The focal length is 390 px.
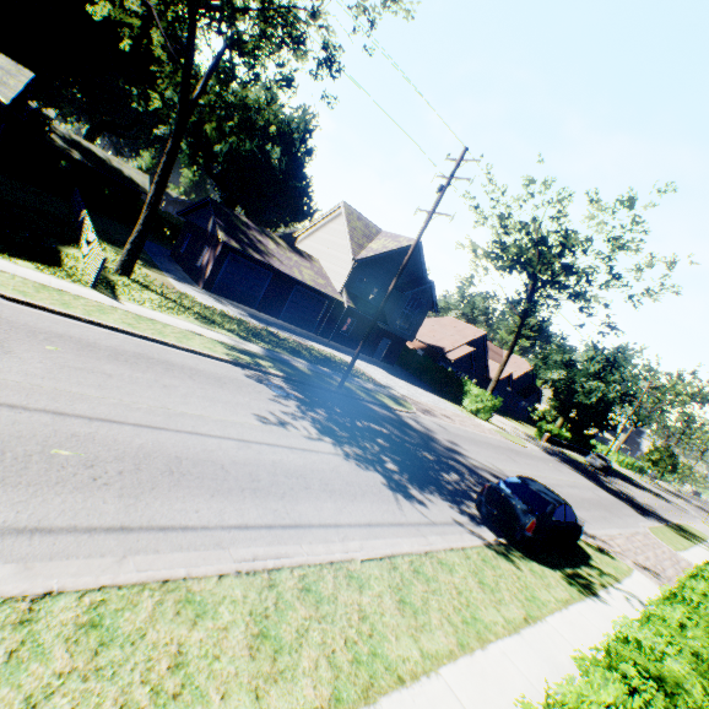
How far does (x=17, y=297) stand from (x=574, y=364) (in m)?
58.3

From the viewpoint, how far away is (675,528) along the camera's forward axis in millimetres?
30143

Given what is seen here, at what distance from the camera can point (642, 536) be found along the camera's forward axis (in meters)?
21.3

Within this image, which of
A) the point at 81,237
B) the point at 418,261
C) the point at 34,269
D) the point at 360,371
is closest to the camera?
the point at 34,269

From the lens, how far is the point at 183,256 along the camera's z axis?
30.4m

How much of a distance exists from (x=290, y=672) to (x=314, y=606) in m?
1.05

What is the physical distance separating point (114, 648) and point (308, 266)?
29.7 m

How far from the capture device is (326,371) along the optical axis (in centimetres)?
2055

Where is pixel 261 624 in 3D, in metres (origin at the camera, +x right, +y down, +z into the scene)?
(-1.10, 3.21, 4.82)

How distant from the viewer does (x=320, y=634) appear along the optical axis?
5.11m

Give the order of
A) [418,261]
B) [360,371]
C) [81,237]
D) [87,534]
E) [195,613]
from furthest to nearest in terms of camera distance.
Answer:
[418,261]
[360,371]
[81,237]
[87,534]
[195,613]

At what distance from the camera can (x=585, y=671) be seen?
4359 millimetres

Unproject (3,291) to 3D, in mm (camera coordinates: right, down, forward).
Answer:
(-8851, -1609, 9923)

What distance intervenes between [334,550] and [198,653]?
10.4ft

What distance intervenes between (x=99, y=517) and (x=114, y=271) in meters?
16.1

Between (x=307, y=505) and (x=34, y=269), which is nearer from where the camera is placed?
(x=307, y=505)

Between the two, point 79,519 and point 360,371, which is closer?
point 79,519

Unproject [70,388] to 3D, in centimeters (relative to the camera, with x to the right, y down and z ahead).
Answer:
(-544, 63, 761)

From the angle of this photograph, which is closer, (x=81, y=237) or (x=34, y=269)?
(x=34, y=269)

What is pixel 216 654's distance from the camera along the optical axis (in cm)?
423

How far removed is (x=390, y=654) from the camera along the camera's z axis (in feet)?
17.6

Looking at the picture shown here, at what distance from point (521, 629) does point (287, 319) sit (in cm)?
2560

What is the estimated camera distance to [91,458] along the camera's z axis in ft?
20.2
